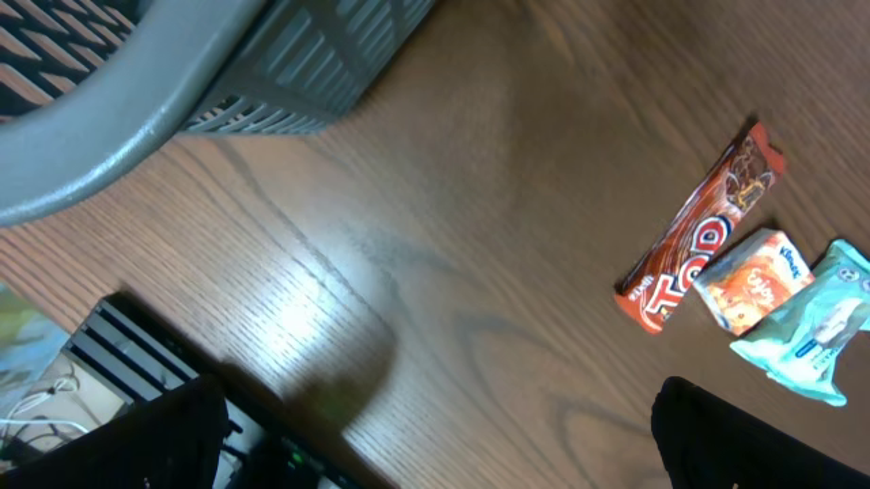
Side to side, the width of the small orange packet at <748, 284> is about 5.3 cm.
At its longest, the red-brown chocolate bar measures roughly 17.0 cm.
A gripper closing on the red-brown chocolate bar needs an opening of about 4.0 cm.
The vector from the teal packet at <798, 338> to the red-brown chocolate bar at <748, 170> has a length of 13.5 cm.
